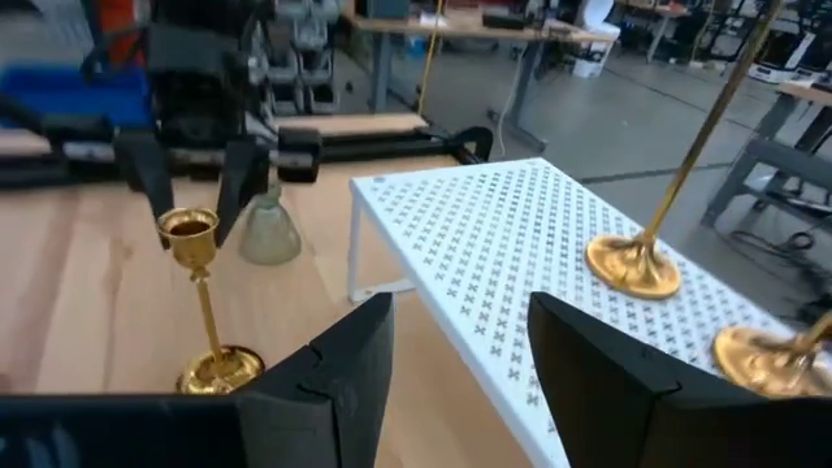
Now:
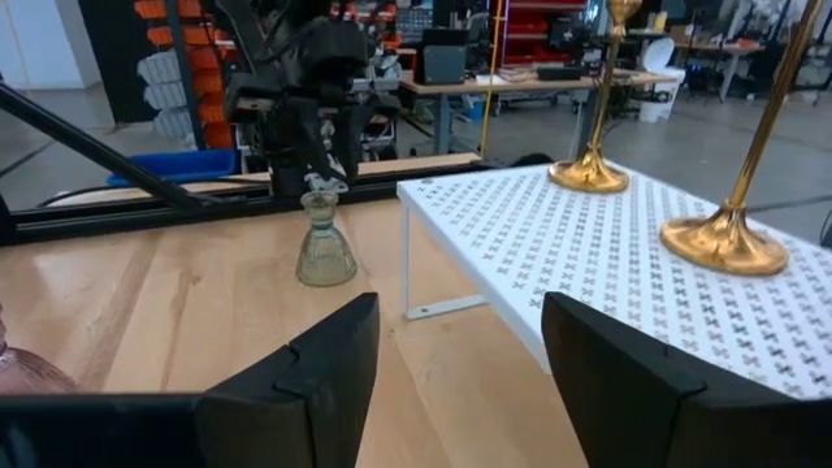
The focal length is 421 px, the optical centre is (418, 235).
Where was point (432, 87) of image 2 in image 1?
[373, 24]
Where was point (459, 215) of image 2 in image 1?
[411, 224]
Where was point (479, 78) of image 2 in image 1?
[423, 18]
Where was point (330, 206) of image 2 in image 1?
[276, 186]
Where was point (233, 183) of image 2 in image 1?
hidden
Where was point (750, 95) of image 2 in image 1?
[672, 59]
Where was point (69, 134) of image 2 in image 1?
out of view
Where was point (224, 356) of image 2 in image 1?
[169, 342]
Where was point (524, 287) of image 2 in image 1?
[470, 312]
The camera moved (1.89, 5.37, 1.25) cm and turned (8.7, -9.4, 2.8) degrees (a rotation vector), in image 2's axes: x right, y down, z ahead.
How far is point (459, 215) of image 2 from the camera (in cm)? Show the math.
Same point in image 1: (411, 224)
Lens distortion: small
Without the rotation = (411, 224) rotated by (-8.7, 9.4, -2.8) degrees = (482, 287)
Shift in y = 287 - 215 = 72 px
Pixels from centre = 287 - 235 = 52 px
Depth = (focal length * move down - pixels from centre * move ahead) / shift = (421 * 5.37 - 52 * 1.25) / 72 = (2260.77 - 65) / 72 = 2195.77 / 72 = 30.5 cm
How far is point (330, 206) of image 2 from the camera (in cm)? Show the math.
Same point in image 1: (276, 186)
Lens distortion: small
Without the rotation = (276, 186) rotated by (-8.7, 9.4, -2.8) degrees = (350, 256)
Shift in y = 256 - 206 = 50 px
Pixels from centre = 256 - 235 = 21 px
Depth = (focal length * move down - pixels from centre * move ahead) / shift = (421 * 5.37 - 21 * 1.25) / 50 = (2260.77 - 26.25) / 50 = 2234.52 / 50 = 44.7 cm
